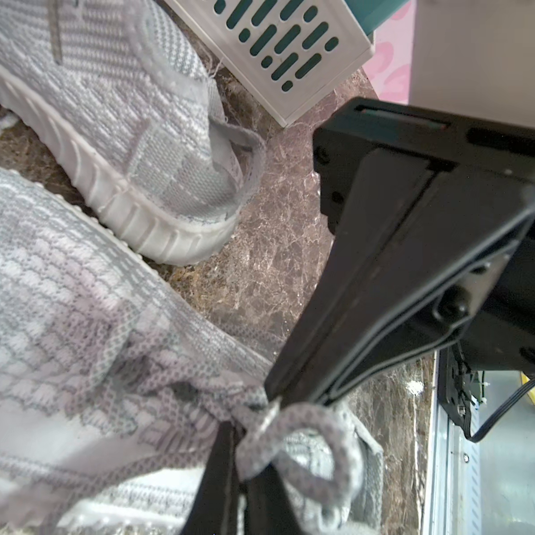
What's the horizontal offset of the ribbed sole @ (169, 240) from the tool tip in this view?
=> left: 3.4 cm
fingers to the shoe @ (92, 67) how far
=> 12.5 cm
camera to the ribbed sole @ (169, 240) distance pls
=> 14.3 cm
